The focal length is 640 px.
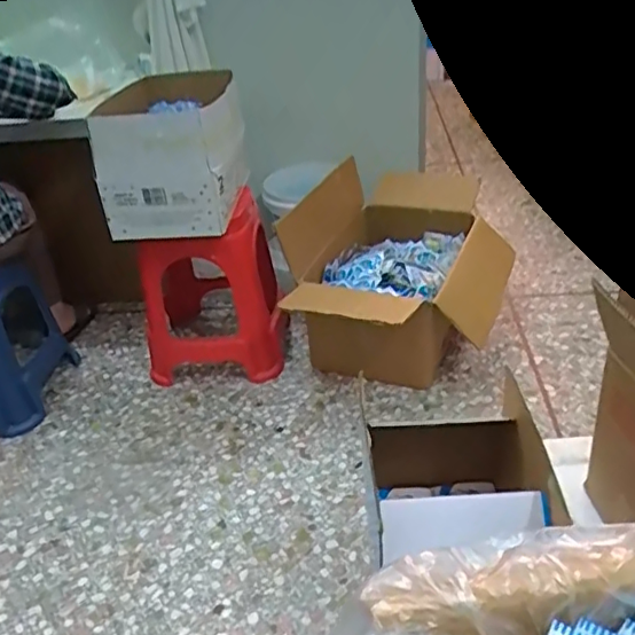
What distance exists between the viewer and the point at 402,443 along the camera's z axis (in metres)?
0.993

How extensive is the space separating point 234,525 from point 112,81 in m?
1.422

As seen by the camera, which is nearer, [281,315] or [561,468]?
[561,468]

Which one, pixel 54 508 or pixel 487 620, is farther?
pixel 54 508

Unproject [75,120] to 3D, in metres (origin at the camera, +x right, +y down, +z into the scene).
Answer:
(-0.664, -0.539, 1.760)

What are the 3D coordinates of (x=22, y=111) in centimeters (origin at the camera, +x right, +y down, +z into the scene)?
(-69.8, -48.7, 151.9)

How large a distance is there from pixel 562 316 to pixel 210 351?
1.059m

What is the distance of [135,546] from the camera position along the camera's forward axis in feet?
4.401

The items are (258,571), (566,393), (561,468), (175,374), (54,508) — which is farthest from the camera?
(175,374)

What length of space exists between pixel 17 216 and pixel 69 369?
0.487 m

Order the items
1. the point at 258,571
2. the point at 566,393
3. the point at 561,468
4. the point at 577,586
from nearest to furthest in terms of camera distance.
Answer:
the point at 577,586, the point at 561,468, the point at 258,571, the point at 566,393

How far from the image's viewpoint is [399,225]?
2.057m

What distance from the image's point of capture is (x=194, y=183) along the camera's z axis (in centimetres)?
142.4

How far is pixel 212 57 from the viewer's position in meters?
1.986

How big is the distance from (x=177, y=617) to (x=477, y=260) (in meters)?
1.111

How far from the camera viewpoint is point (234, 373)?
1807 millimetres

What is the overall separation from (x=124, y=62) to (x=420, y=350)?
4.194ft

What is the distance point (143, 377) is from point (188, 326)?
0.344 metres

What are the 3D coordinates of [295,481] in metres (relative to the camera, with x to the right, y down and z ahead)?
(-0.051, 0.376, 1.467)

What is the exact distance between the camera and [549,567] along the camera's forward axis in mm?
422

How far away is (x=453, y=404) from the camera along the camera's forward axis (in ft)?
5.404

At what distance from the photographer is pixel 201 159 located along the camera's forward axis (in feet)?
4.529
